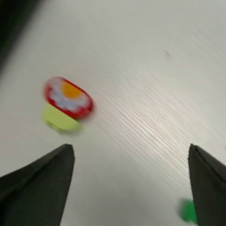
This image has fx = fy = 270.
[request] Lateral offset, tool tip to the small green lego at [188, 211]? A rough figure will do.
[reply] Right by 6 centimeters.
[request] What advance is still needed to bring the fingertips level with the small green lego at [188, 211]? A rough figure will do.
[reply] 4 centimeters.
